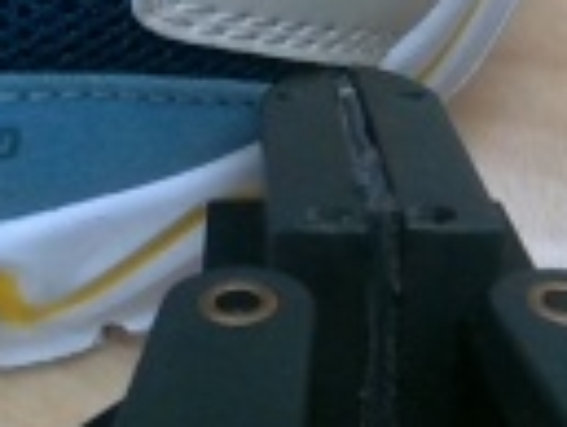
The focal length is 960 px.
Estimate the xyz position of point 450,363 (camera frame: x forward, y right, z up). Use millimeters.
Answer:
(79, 13, -12)

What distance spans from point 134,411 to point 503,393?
0.026 metres

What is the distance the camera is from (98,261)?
117 mm

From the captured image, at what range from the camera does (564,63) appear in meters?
0.134

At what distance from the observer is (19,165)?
0.354 ft

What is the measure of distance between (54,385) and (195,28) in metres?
0.050

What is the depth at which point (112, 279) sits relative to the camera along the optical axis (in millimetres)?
114

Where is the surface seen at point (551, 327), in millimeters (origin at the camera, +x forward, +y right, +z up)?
(69, 19, -8)

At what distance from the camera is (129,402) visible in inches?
2.45

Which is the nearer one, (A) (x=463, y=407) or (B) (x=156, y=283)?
(A) (x=463, y=407)

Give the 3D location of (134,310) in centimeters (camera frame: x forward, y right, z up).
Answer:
(11.5, -1.8, -1.1)

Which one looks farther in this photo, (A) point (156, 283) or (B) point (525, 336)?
(A) point (156, 283)

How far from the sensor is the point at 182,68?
0.358 ft

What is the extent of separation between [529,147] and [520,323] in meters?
0.064

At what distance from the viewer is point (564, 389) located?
63mm

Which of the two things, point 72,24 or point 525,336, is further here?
point 72,24

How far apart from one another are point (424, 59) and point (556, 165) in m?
0.024

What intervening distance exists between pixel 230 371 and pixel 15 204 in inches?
2.17

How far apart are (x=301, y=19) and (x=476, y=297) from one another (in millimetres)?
38

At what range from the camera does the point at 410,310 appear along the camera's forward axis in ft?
0.256

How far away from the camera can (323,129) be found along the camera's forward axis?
8.9 centimetres
